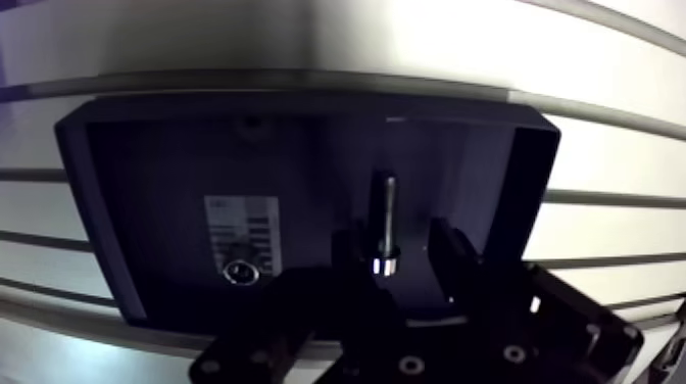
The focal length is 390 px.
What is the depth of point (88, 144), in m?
0.14
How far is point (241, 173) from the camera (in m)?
0.17
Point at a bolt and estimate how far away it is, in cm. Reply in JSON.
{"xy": [386, 220], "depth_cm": 17.6}
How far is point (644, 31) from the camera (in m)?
0.14
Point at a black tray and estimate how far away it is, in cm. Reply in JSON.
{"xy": [520, 174], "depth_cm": 16.4}
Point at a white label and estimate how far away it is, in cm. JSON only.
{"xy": [242, 230], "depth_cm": 18.9}
